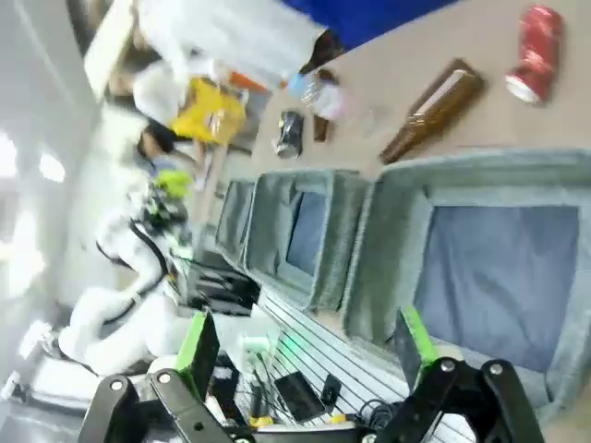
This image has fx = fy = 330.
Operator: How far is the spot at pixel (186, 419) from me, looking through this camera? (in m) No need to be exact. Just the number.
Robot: 0.08
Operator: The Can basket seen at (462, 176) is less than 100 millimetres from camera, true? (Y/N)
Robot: N
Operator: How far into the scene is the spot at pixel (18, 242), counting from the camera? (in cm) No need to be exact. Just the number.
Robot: 266
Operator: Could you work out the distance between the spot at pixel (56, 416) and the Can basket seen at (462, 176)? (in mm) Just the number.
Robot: 3813
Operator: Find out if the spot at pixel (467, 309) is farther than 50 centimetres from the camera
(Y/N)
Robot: N
